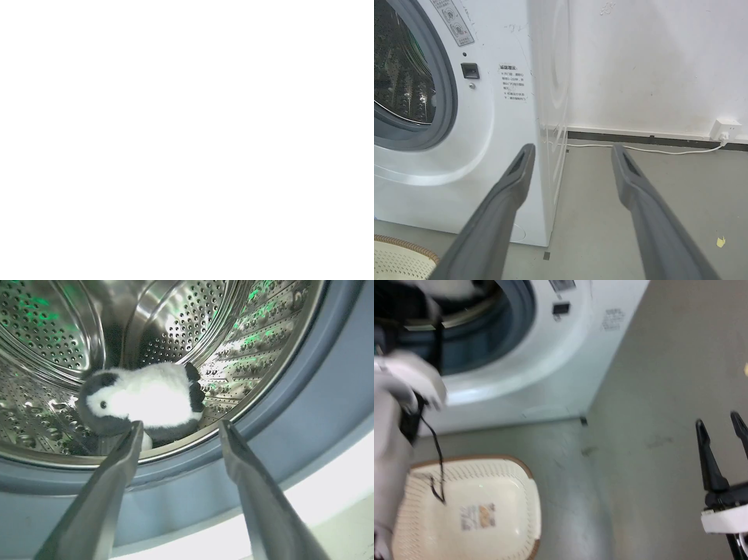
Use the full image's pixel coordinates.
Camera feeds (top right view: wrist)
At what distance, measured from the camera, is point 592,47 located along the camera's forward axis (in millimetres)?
704

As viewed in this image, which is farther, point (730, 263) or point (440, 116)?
point (730, 263)

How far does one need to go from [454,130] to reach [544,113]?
0.17 meters

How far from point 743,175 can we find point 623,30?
746 mm

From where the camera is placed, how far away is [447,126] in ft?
1.11

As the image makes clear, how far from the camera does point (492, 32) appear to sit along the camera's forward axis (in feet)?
0.72

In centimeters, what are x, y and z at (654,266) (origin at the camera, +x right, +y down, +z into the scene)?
(3.0, 4.1, 5.9)

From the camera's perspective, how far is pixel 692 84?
71.8 cm

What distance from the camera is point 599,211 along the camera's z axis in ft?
2.06

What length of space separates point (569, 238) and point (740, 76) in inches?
33.58

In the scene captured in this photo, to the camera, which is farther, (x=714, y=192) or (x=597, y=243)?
(x=714, y=192)

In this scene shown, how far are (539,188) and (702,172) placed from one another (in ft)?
2.37

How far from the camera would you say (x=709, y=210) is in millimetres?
613

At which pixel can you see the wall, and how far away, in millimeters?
(670,58), 679 millimeters

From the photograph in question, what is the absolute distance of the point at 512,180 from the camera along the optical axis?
0.272 feet

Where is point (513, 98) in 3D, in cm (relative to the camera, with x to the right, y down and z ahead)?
(-6.5, -5.7, 26.5)

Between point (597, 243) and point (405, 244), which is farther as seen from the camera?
point (597, 243)

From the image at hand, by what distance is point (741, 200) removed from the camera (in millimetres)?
639
